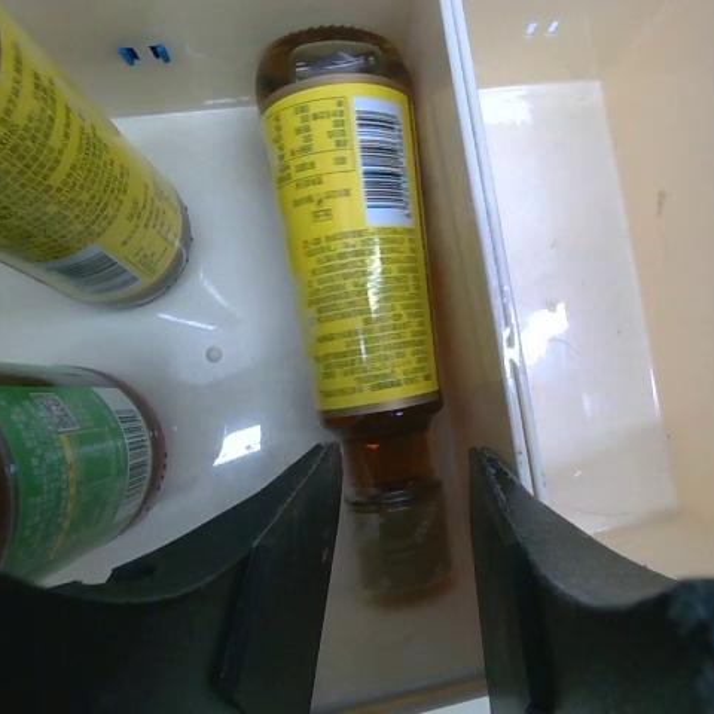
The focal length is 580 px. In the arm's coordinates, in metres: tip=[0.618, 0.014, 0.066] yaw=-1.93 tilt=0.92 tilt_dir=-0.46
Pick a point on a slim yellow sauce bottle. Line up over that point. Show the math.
Slim yellow sauce bottle: at (332, 85)
Going straight down, the gripper lands at: (401, 454)
Error right in the picture ≈ -0.019 m
Error up in the picture ≈ 0.094 m
Picture right, in the arm's axes = (cos(yaw), sin(yaw)) = (cos(-1.93), sin(-1.93)) = (-0.352, -0.936)
Picture up, in the arm's axes = (-sin(yaw), cos(yaw)) = (0.936, -0.352)
Move = error right × picture right + error up × picture up = -0.019 × (-0.352, -0.936) + 0.094 × (0.936, -0.352) = (0.095, -0.015) m
New position = tip + move = (0.618, 0.014) + (0.095, -0.015) = (0.713, -0.001) m
Distance to move = √(0.095² + (-0.015)²) = 0.096 m
Already lined up (within 0.02 m)? 0.096 ≥ 0.02, so no
